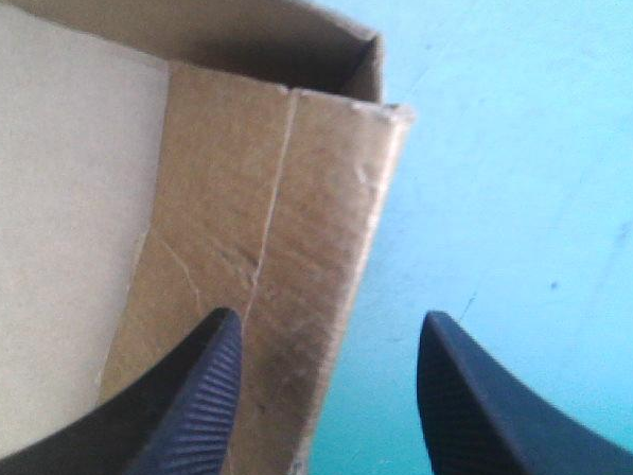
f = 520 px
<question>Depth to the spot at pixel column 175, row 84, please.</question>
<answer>18.7cm or so.</answer>
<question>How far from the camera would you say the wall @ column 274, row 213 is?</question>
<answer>The wall @ column 274, row 213 sits about 12.9cm away.</answer>
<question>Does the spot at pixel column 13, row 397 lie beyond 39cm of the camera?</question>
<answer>no</answer>
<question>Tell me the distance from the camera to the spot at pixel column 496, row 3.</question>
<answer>About 19.9cm from the camera.</answer>
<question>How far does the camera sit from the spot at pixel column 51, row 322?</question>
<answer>Depth: 20.7cm.</answer>
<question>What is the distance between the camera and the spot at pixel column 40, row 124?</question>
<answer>19.0cm.</answer>
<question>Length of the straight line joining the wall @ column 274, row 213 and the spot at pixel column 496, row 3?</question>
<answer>It comes to 13.6cm.</answer>
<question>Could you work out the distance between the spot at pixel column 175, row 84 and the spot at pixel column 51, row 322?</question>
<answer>The distance is about 10.4cm.</answer>
